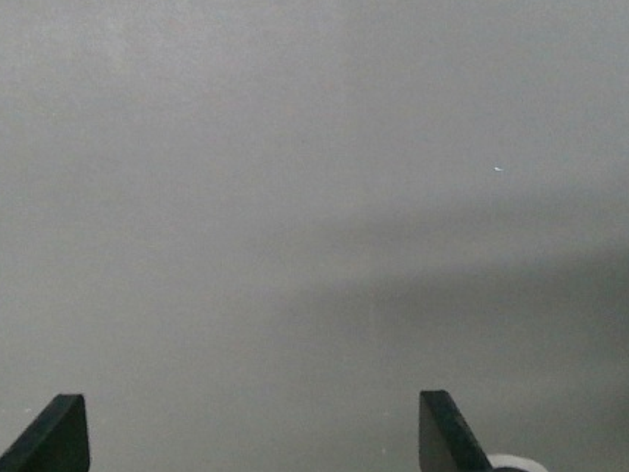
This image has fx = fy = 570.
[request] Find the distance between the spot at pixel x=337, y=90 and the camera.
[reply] 0.540 meters
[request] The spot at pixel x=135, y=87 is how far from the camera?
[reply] 0.530 meters
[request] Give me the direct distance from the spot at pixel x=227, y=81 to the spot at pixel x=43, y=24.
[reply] 0.179 meters
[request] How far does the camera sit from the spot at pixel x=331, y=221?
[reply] 0.570 meters
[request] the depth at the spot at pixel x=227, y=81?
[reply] 0.533 meters
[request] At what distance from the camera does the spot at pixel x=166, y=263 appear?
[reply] 0.572 meters
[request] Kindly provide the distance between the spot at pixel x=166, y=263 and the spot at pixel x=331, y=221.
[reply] 0.171 meters
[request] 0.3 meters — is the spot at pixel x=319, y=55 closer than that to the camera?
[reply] No
